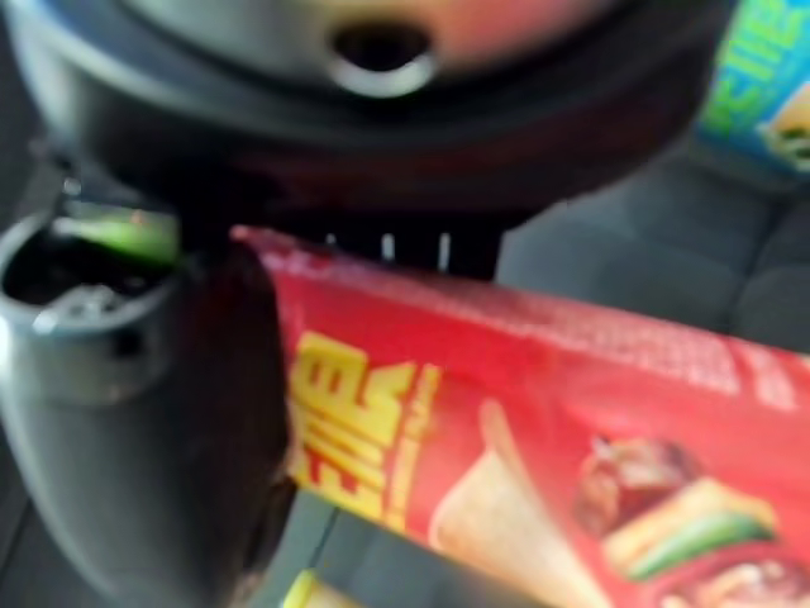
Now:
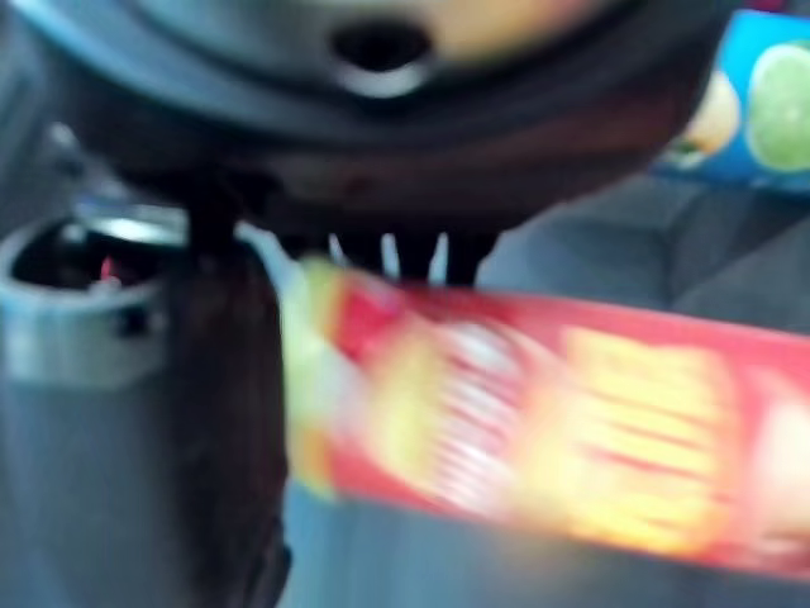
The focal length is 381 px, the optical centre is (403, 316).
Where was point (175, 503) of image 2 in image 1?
on the gripper
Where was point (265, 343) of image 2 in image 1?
on the gripper
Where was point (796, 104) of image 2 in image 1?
out of view
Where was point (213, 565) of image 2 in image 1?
on the gripper
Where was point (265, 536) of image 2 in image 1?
on the gripper
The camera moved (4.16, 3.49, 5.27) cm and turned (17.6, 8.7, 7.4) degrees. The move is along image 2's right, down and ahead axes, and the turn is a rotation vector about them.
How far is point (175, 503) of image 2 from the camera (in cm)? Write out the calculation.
Same point in image 1: it moves with the camera, so can't triangulate
Estimated depth ≈ 6.1 cm
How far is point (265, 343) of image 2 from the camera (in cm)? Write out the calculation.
Same point in image 1: it moves with the camera, so can't triangulate
Estimated depth ≈ 7.2 cm
